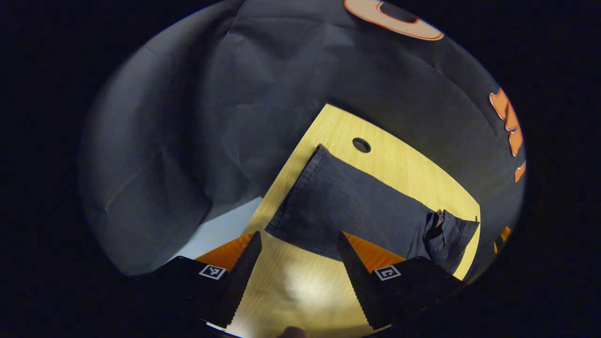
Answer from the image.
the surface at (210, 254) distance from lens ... 3.2 in
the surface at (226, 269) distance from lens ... 2.6 in
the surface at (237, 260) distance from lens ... 3.1 in
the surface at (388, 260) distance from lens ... 2.9 in
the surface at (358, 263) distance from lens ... 3.3 in
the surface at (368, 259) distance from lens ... 3.2 in
